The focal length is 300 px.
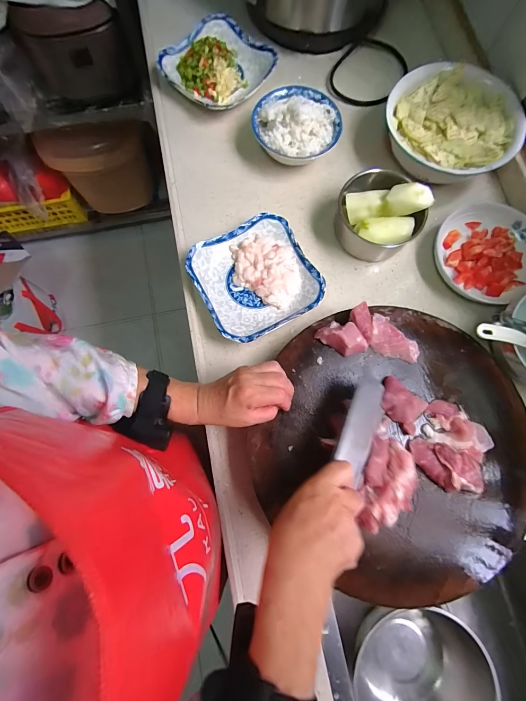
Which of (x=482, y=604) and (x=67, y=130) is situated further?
(x=67, y=130)

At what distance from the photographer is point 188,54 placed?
1.863 feet

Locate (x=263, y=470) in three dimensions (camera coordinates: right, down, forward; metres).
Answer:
(0.000, 0.155, 0.383)

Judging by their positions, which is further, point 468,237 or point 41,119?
point 41,119

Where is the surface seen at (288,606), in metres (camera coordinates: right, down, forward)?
(0.020, 0.199, 0.229)

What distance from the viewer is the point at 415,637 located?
0.561 metres

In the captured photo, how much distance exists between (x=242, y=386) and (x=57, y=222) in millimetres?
1521

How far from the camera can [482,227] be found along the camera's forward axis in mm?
521

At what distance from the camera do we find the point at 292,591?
0.772ft

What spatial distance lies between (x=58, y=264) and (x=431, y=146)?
1712 mm

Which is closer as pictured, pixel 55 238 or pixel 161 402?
pixel 161 402

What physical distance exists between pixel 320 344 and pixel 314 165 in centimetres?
35.6

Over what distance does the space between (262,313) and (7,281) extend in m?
1.168

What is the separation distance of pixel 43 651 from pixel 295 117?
2.092 ft

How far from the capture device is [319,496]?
11.31 inches

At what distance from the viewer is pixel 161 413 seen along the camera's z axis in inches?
13.81

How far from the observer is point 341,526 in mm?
273

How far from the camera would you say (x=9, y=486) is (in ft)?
0.505

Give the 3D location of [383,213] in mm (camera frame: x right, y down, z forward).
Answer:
(193, -219, 489)

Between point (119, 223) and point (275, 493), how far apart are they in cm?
150.2

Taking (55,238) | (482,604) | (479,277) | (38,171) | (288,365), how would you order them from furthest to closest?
(55,238) → (38,171) → (482,604) → (479,277) → (288,365)

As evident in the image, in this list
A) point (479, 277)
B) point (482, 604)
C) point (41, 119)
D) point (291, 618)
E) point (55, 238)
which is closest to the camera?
point (291, 618)

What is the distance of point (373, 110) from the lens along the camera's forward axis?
1.893 ft
